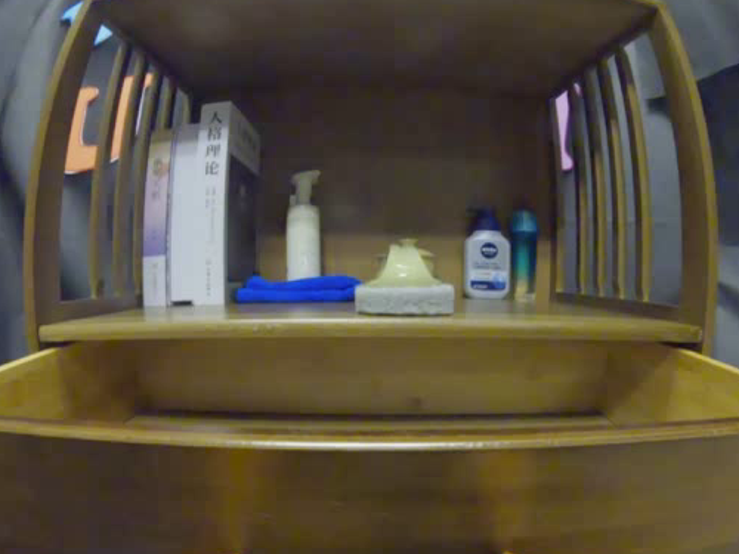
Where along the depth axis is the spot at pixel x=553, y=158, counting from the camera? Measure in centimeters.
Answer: 67.4 cm
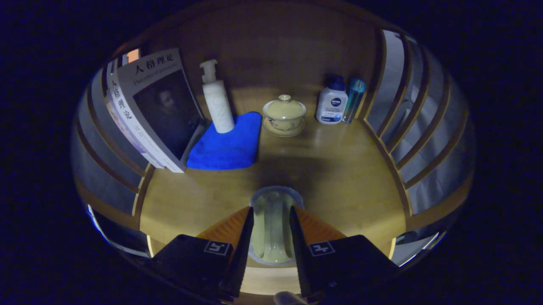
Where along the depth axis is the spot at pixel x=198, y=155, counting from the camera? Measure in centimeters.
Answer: 22.4 cm
